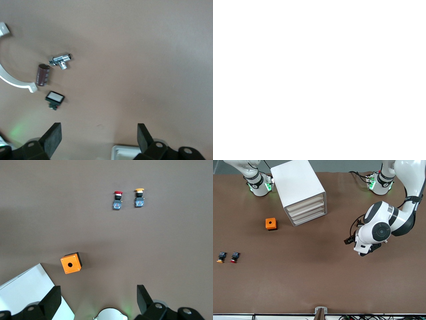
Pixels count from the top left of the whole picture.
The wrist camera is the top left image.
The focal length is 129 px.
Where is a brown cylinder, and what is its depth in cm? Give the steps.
Position in the image: (42, 75)
Edges: (41, 86), (44, 63)
Size in the image = sqrt((44 - 41)**2 + (86 - 63)**2) = 23 px
Actual size ~ 6.7 cm
Distance from the camera = focal length * actual size / size in the image = 129 * 6.7 / 23 = 37.6 cm
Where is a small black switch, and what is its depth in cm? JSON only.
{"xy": [55, 98], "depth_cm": 39.3}
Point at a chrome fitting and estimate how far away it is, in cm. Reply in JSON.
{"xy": [60, 60], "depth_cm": 34.3}
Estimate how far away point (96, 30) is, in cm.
31.8
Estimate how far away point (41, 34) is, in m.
0.334
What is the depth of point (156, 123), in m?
0.437
